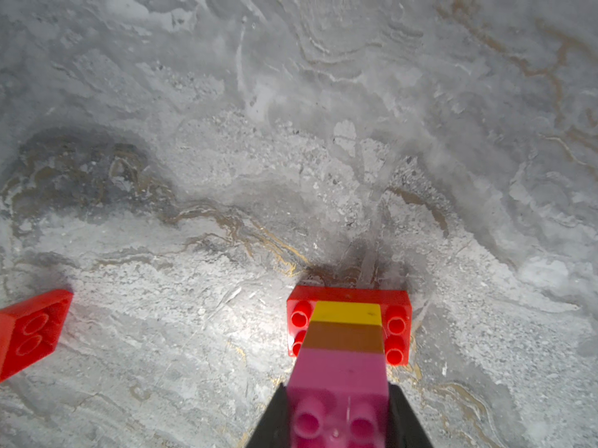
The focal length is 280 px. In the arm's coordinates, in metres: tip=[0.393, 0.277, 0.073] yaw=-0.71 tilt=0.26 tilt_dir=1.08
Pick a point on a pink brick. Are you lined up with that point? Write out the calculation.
Pink brick: pixel (337, 371)
Going straight down, the gripper lands at: (342, 403)
Gap right in the picture: about -0.002 m
Gap up in the picture: about 0.011 m
Picture right, in the arm's axes = (cos(yaw), sin(yaw)) = (cos(-0.71), sin(-0.71)) = (0.758, -0.652)
Picture up, in the arm's axes = (-sin(yaw), cos(yaw)) = (0.652, 0.758)
Move = gap right * picture right + gap up * picture up = -0.002 * (0.758, -0.652) + 0.011 * (0.652, 0.758) = (0.006, 0.010) m
New position = tip + move = (0.393, 0.277) + (0.006, 0.010) = (0.399, 0.287) m
Distance to move = sqrt(0.006^2 + 0.010^2) = 0.012 m
Lined up (within 0.02 m)? 0.012 < 0.02, so yes
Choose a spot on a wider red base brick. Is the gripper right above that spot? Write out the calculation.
Wider red base brick: pixel (346, 295)
Going straight down, the gripper lands at: (342, 403)
Gap right in the picture: about -0.002 m
Gap up in the picture: about 0.014 m
Picture right, in the arm's axes = (cos(yaw), sin(yaw)) = (cos(-0.71), sin(-0.71)) = (0.758, -0.652)
Picture up, in the arm's axes = (-sin(yaw), cos(yaw)) = (0.652, 0.758)
Move = gap right * picture right + gap up * picture up = -0.002 * (0.758, -0.652) + 0.014 * (0.652, 0.758) = (0.008, 0.012) m
New position = tip + move = (0.393, 0.277) + (0.008, 0.012) = (0.401, 0.289) m
Distance to move = sqrt(0.008^2 + 0.012^2) = 0.014 m
Lined up (within 0.02 m)? 0.014 < 0.02, so yes
